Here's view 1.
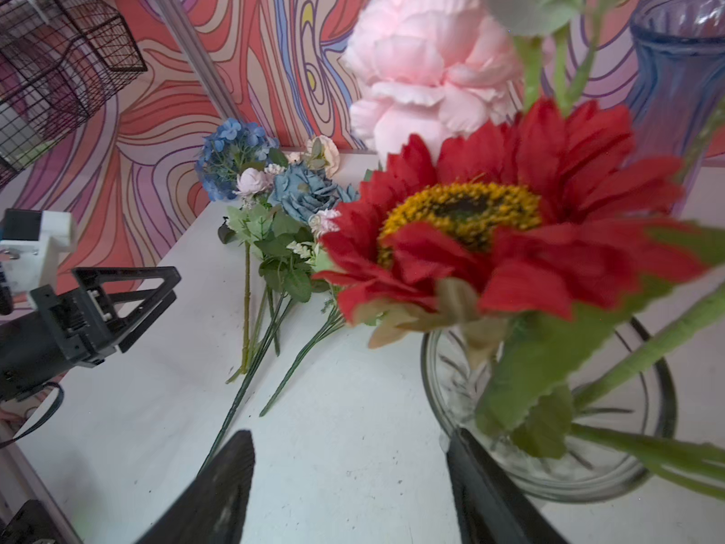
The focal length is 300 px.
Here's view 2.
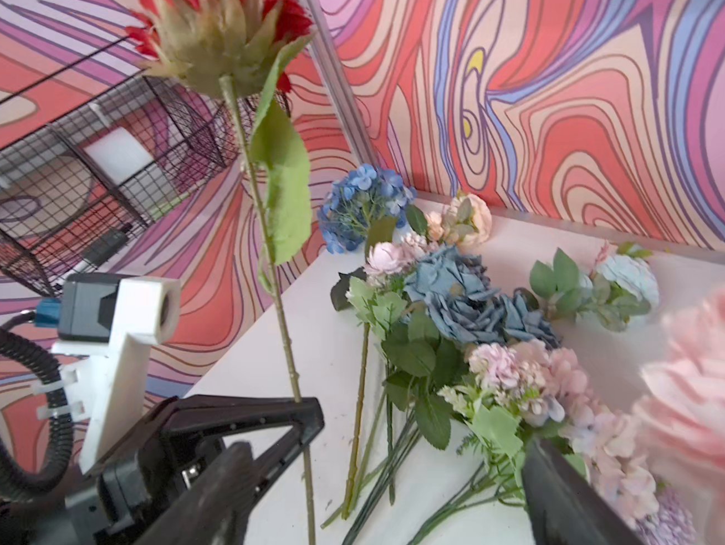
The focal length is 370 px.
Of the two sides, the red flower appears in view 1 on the right.
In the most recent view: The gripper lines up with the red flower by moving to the left.
